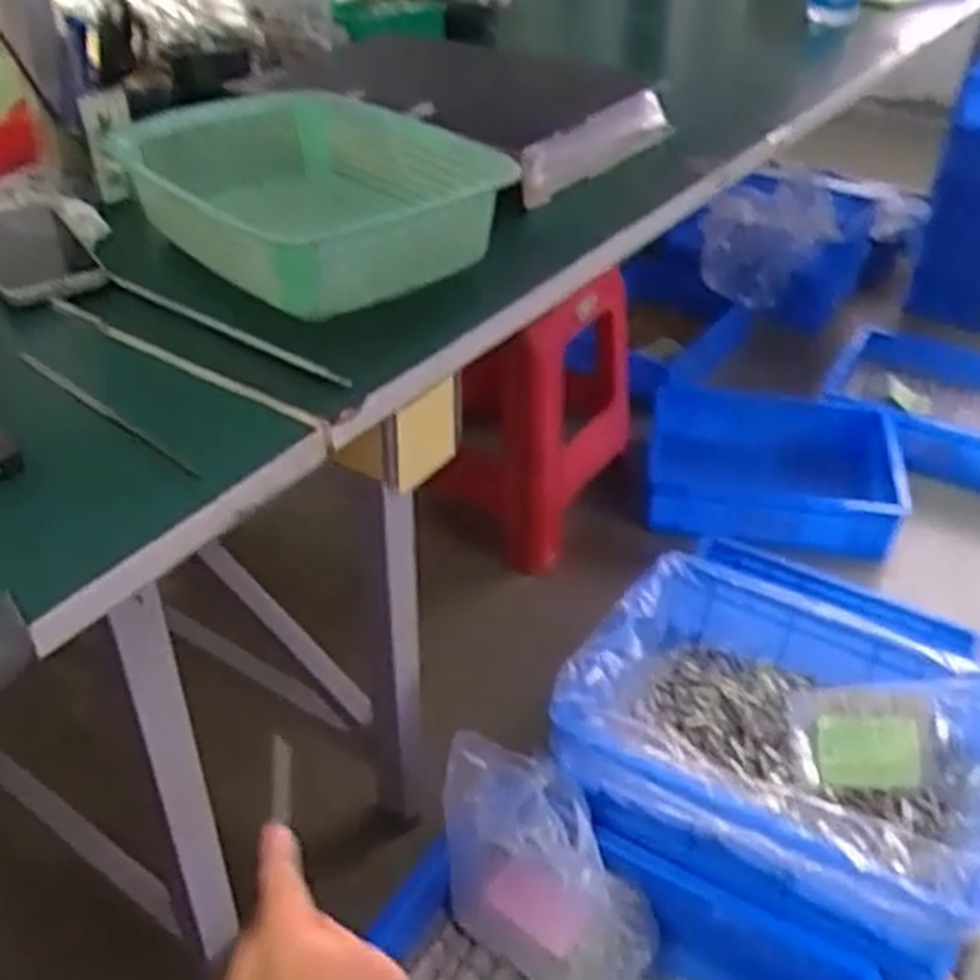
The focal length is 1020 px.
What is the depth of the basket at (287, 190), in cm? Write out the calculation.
Edge pixels: (114, 130), (473, 265)
True size: about 27.9 cm
Size in pixels = sqrt((473 - 114)^2 + (265 - 130)^2) = 384 px
Distance = focal length * true size / size in pixels = 1020 * 27.9 / 384 = 74.1 cm
